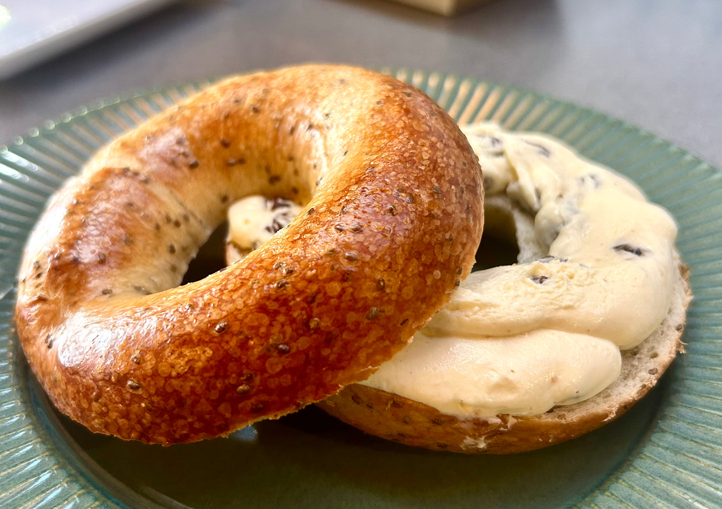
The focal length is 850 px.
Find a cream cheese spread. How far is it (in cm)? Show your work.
Location: (541, 297)
Edge pixels: (364, 384), (671, 222)
Size in the image = sqrt((671 - 364)^2 + (384 - 222)^2) = 347 px
Real size ≈ 7.8 cm
Distance from the camera = focal length * real size / size in the image = 850 * 7.8 / 347 = 19.1 cm
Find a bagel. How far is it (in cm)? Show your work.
Location: (279, 288)
Edge pixels: (30, 364), (467, 144)
Size in the image = sqrt((467 - 30)^2 + (364 - 144)^2) = 489 px
Real size ≈ 10.4 cm
Distance from the camera = focal length * real size / size in the image = 850 * 10.4 / 489 = 18.1 cm
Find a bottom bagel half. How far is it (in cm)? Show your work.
Location: (509, 426)
Edge pixels: (331, 414), (680, 336)
Size in the image = sqrt((680 - 331)^2 + (414 - 336)^2) = 358 px
Real size ≈ 8.0 cm
Distance from the camera = focal length * real size / size in the image = 850 * 8.0 / 358 = 19.0 cm
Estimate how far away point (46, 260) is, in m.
0.198
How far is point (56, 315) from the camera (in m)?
0.191
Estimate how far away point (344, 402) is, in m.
0.191
